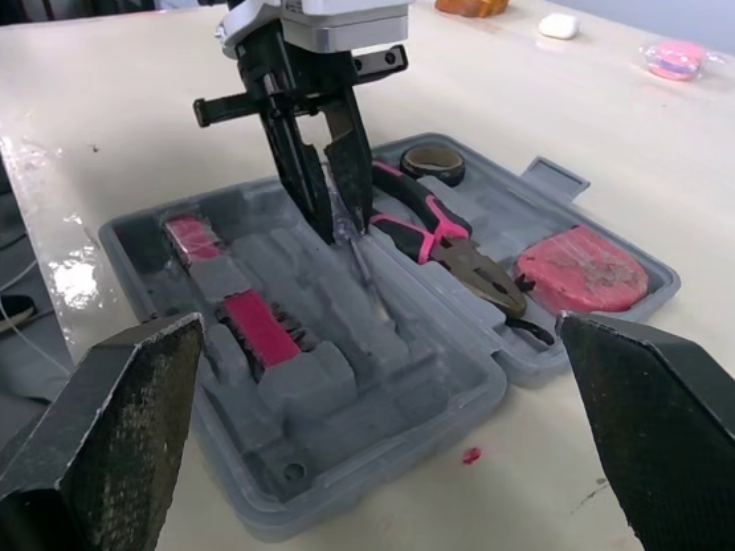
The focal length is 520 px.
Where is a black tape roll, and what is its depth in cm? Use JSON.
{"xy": [441, 162], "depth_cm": 34.7}
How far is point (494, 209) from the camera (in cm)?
32.8
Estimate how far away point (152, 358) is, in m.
0.078
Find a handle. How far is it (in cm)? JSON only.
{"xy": [439, 219], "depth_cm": 29.5}
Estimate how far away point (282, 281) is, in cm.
27.3
